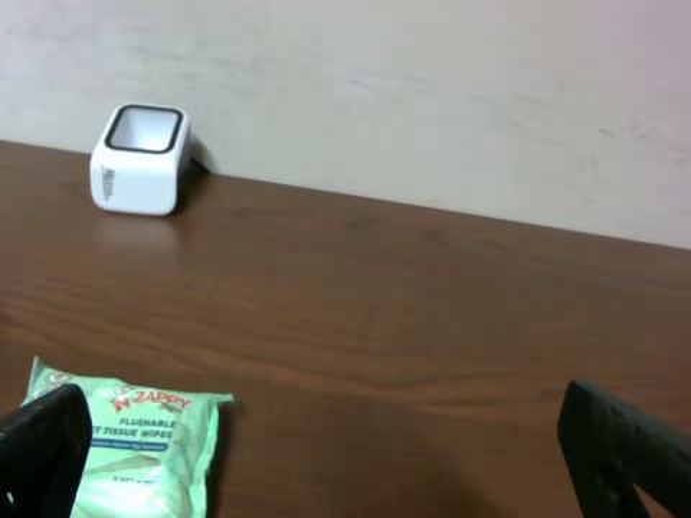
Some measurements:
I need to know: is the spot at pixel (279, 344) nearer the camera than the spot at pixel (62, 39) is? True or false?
true

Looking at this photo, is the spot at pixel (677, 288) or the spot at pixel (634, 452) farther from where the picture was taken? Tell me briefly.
The spot at pixel (677, 288) is the more distant one.

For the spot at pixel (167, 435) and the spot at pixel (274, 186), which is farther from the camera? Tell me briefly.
The more distant is the spot at pixel (274, 186).

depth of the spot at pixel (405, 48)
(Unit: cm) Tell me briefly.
The spot at pixel (405, 48) sits about 52.6 cm away.

